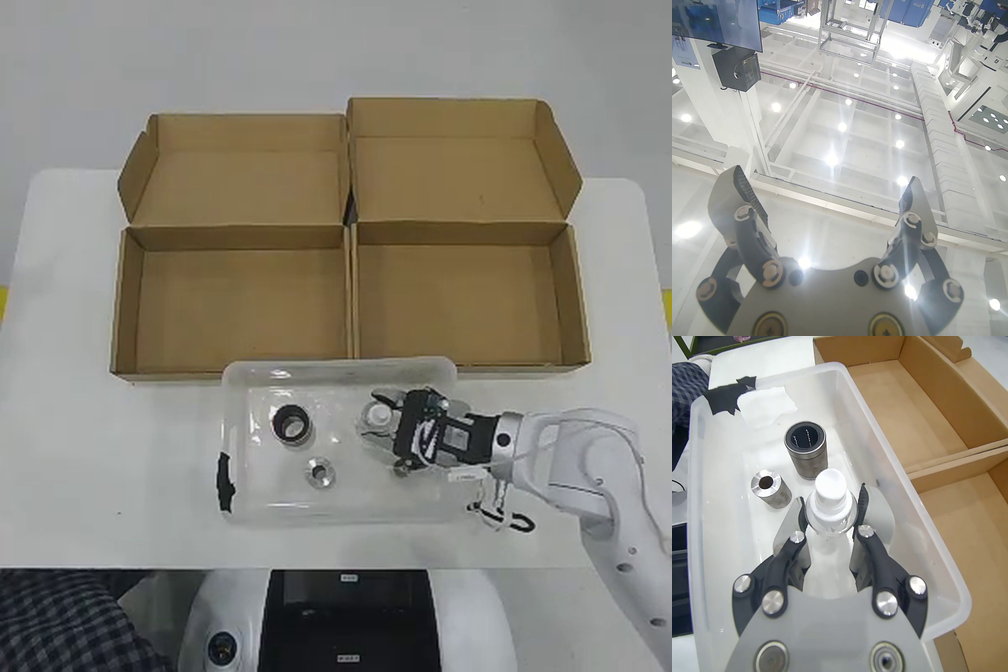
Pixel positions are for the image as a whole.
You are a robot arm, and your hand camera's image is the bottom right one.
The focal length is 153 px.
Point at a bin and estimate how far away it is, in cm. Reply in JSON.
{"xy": [695, 495], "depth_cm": 13.7}
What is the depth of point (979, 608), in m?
0.173
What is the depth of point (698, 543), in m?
0.125
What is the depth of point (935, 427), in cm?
27.0
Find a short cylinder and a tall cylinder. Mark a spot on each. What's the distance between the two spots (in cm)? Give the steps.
Short cylinder: at (770, 489), depth ≈ 18.3 cm
Tall cylinder: at (806, 449), depth ≈ 17.8 cm
Difference across the image ≈ 6.4 cm
Depth difference = 18.3 − 17.8 = 0.5 cm
Distance = √(difference across the image² + depth difference²) = √(6.4² + 0.5²) = 6.4 cm
